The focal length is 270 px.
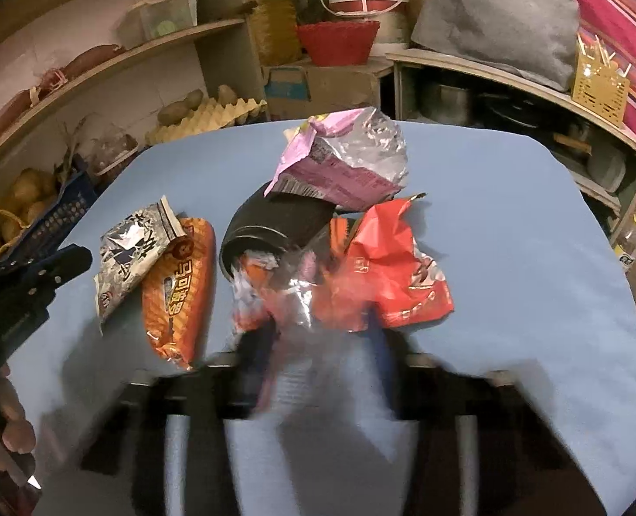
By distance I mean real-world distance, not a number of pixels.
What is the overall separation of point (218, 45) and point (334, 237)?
2.608 ft

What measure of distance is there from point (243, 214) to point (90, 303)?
20.1 centimetres

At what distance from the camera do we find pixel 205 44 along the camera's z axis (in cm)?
58.5

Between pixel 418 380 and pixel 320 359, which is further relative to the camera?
pixel 320 359

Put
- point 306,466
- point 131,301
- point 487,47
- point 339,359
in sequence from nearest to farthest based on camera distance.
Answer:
1. point 306,466
2. point 339,359
3. point 131,301
4. point 487,47

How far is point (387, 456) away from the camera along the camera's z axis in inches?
4.21

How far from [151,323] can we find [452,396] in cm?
18.6

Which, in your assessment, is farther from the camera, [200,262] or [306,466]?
[200,262]

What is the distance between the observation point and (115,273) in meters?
0.182

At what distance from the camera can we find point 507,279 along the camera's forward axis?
16.1 cm

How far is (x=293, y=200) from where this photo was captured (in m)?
0.167

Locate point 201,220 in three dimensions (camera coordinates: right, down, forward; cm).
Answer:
(-10.9, -3.4, 23.2)

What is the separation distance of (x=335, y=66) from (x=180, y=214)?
1.841 feet

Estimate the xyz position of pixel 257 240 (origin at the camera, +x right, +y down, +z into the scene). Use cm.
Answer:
(-3.3, -1.0, 14.4)

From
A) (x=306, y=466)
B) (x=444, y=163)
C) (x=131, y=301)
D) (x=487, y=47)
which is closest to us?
(x=306, y=466)

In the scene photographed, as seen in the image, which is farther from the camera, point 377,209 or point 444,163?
point 444,163

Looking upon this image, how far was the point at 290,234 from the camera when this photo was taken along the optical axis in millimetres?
149

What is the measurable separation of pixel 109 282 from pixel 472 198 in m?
0.337

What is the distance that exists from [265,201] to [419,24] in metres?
0.834

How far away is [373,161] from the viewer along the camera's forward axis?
0.149 m

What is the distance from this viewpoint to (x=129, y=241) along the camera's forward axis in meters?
0.191

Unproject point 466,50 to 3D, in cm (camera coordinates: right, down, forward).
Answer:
(40.8, -56.1, 48.5)

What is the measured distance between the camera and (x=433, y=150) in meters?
0.276
